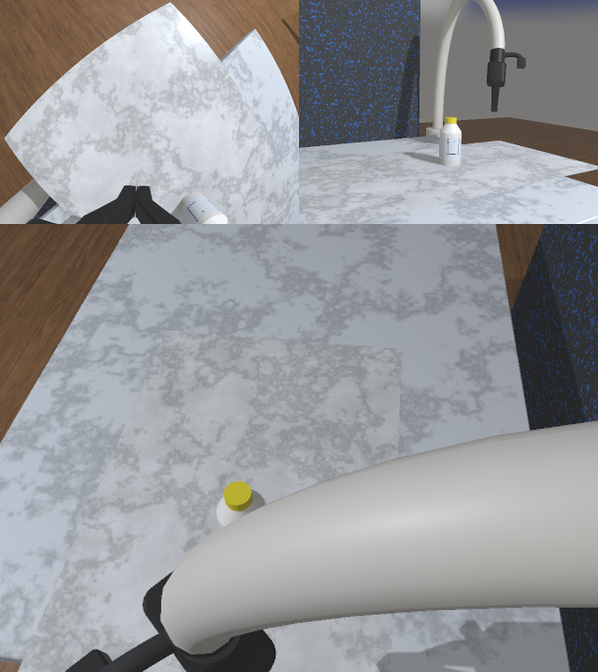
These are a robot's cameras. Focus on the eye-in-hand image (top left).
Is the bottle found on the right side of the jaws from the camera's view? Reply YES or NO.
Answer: YES
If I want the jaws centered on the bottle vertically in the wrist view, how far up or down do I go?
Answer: 82mm down
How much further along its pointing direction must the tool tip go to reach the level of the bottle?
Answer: about 90mm
